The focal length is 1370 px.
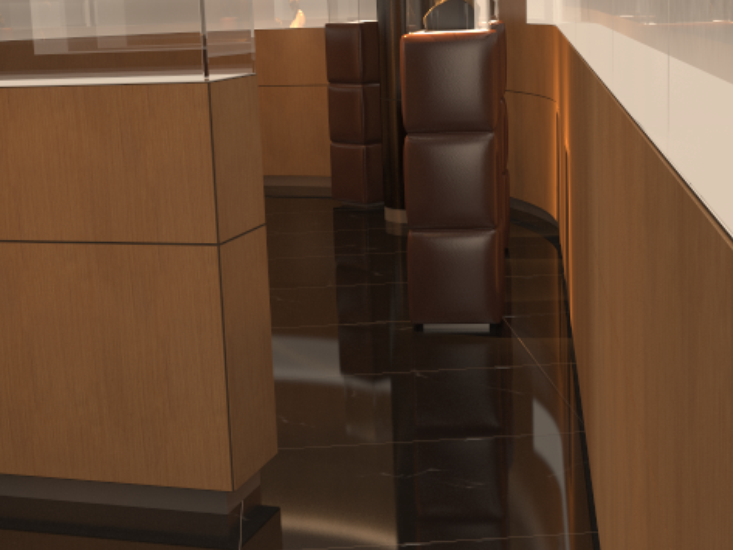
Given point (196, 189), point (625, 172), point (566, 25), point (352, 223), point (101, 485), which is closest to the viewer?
point (625, 172)

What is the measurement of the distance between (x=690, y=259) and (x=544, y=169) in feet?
27.9

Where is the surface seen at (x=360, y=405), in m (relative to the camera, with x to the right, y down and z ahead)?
(-0.03, 0.55, 5.81)

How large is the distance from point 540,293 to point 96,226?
382cm

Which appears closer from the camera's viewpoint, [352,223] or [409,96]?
[409,96]

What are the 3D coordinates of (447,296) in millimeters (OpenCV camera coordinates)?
(408, 110, 6979)

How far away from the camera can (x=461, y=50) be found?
6.72 m

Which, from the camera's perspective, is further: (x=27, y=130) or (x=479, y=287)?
(x=479, y=287)

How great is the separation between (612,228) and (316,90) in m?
9.51

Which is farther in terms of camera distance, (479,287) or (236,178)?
(479,287)

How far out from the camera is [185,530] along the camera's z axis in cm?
449

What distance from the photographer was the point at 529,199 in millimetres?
10474

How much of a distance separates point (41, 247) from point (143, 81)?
68cm

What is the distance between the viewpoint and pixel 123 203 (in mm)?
4440

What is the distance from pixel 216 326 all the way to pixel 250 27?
1012mm

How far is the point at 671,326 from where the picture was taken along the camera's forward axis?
182 cm

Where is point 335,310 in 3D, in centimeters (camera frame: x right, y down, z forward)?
(-17, 20, 759)

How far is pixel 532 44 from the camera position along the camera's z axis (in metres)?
10.1

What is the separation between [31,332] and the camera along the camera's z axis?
4644 mm

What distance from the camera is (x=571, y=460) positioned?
16.5 feet

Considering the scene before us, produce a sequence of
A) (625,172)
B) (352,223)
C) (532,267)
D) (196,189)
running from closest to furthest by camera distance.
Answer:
(625,172)
(196,189)
(532,267)
(352,223)

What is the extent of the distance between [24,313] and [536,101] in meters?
6.14

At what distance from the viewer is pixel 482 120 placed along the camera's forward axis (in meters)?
6.79
